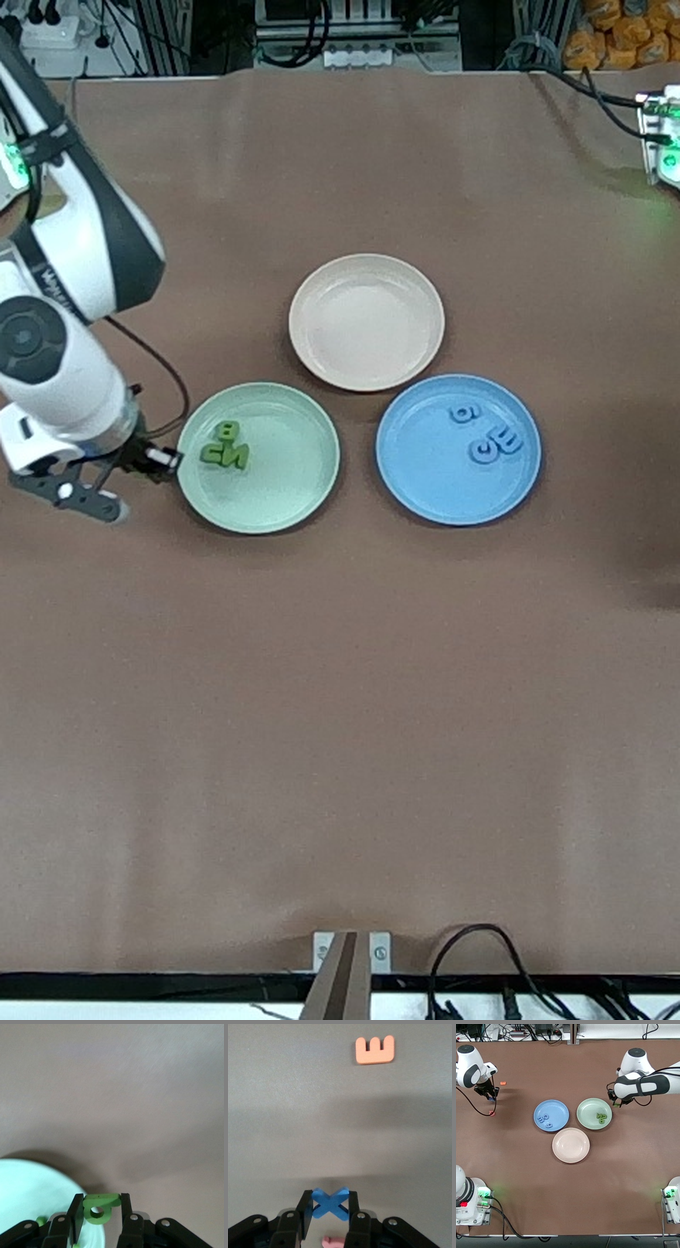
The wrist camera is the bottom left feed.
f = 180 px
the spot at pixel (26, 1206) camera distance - 223 mm
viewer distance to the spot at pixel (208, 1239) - 241 mm
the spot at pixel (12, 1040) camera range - 194 mm
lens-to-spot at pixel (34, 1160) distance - 220 mm
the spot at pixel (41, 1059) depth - 197 mm
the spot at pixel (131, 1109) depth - 207 mm
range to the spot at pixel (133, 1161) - 220 mm
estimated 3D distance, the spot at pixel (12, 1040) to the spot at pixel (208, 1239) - 343 mm
